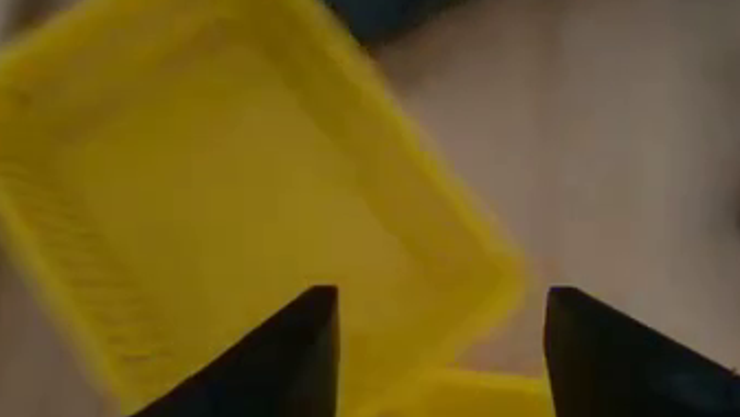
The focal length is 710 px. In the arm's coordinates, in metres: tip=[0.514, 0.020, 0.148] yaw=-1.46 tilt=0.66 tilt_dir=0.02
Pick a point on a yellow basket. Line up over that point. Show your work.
Yellow basket: at (205, 174)
Going straight down, the gripper lands at: (394, 383)
Error right in the image ≈ -0.070 m
Error up in the image ≈ 0.075 m
Image right, in the arm's axes = (cos(yaw), sin(yaw)) = (cos(-1.46), sin(-1.46)) = (0.111, -0.994)
Image up, in the arm's axes = (-sin(yaw), cos(yaw)) = (0.994, 0.111)
Move = error right × image right + error up × image up = -0.070 × (0.111, -0.994) + 0.075 × (0.994, 0.111) = (0.067, 0.078) m
Goal = tip + move = (0.514, 0.020) + (0.067, 0.078) = (0.581, 0.098) m
Distance to move = √(0.067² + 0.078²) = 0.103 m
Already lined up (within 0.02 m)? 0.103 ≥ 0.02, so no
